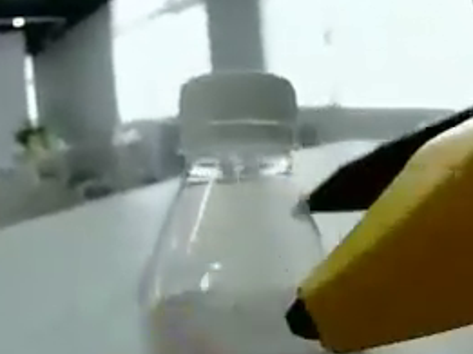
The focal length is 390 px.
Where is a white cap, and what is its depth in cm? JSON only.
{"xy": [225, 106], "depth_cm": 9.1}
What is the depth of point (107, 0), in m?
4.054
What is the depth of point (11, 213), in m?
2.636
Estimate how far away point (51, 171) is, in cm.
285.5
